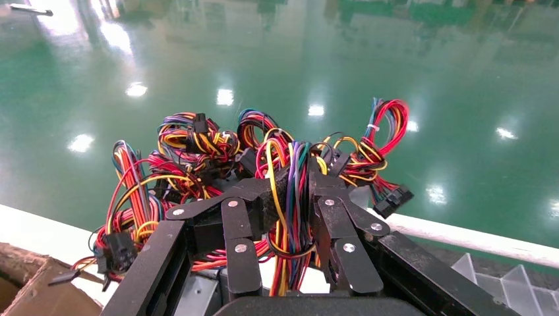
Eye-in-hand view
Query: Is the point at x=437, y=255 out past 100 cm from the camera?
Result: no
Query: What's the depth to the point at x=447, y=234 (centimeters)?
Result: It's roughly 42.0 cm from the lens.
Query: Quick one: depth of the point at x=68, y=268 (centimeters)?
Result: About 34.7 cm from the camera.
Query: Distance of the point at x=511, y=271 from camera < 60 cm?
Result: yes
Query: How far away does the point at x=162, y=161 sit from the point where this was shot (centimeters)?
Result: Looks like 30.1 cm.
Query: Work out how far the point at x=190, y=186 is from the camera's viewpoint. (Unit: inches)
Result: That's 11.5 in.
